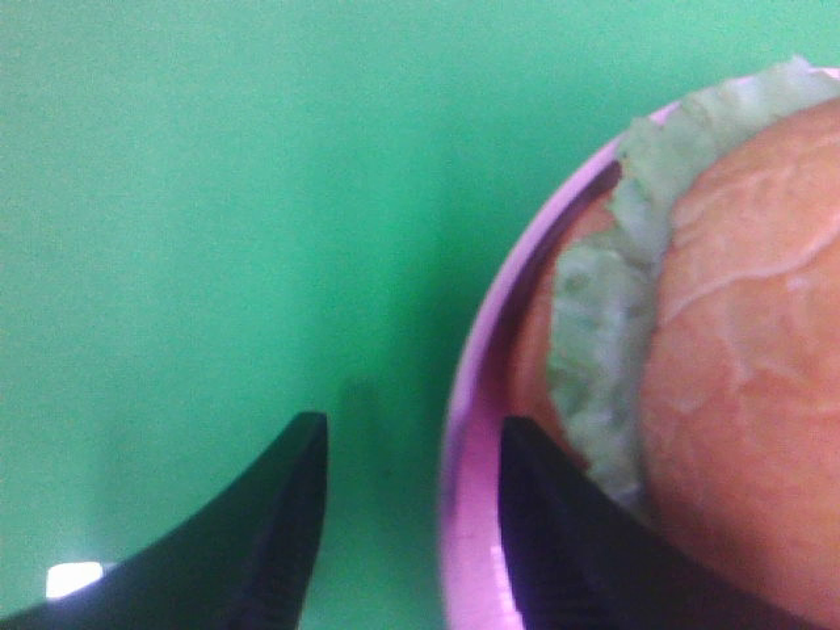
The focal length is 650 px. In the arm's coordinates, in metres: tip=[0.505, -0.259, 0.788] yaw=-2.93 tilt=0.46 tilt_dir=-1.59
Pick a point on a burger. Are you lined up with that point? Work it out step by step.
Burger: at (734, 356)
Going straight down, the gripper lands at: (408, 444)
Error right in the picture: about 0.036 m
Error up in the picture: about 0.020 m
Picture right, in the arm's axes = (cos(yaw), sin(yaw)) = (cos(-2.93), sin(-2.93)) = (-0.978, -0.210)
Picture up, in the arm's axes = (-sin(yaw), cos(yaw)) = (0.210, -0.978)
Move = error right * picture right + error up * picture up = 0.036 * (-0.978, -0.210) + 0.020 * (0.210, -0.978) = (-0.031, -0.027) m
Goal = tip + move = (0.505, -0.259) + (-0.031, -0.027) = (0.474, -0.286) m
Length of the move = sqrt((-0.031)^2 + (-0.027)^2) = 0.041 m
Lined up (within 0.02 m)? 0.041 >= 0.02, so no
